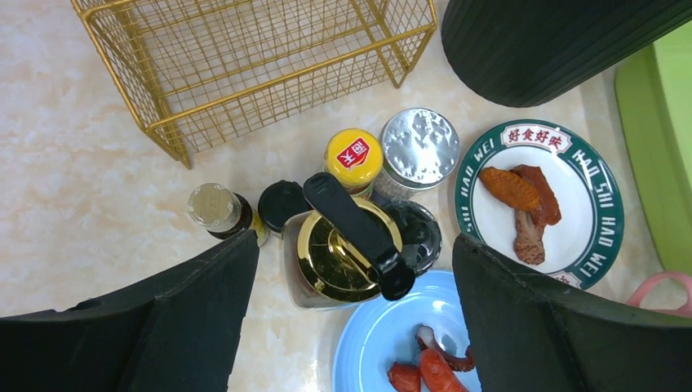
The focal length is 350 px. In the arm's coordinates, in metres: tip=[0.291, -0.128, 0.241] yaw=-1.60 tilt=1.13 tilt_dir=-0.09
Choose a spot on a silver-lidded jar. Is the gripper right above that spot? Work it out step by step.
Silver-lidded jar: at (419, 138)
Spot straight below the gripper: (351, 241)
Error right in the image ≈ 0.058 m
Error up in the image ≈ 0.083 m
Image right, in the arm's axes = (cos(yaw), sin(yaw)) = (cos(-1.60), sin(-1.60)) = (-0.029, -1.000)
Image up, in the arm's axes = (-sin(yaw), cos(yaw)) = (1.000, -0.029)
Move = error right × image right + error up × image up = 0.058 × (-0.029, -1.000) + 0.083 × (1.000, -0.029) = (0.081, -0.060) m
Goal = tip + move = (0.291, -0.128) + (0.081, -0.060) = (0.372, -0.188) m
Distance to move = √(0.081² + (-0.060)²) = 0.101 m
Lined up (within 0.02 m)? 0.101 ≥ 0.02, so no
